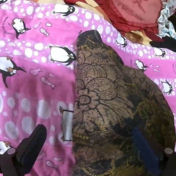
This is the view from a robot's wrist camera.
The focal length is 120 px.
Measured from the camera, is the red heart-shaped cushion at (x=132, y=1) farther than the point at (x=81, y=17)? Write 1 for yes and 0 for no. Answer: 1
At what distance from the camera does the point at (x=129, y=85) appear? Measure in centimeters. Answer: 16.7
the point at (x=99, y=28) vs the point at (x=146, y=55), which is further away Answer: point at (x=146, y=55)
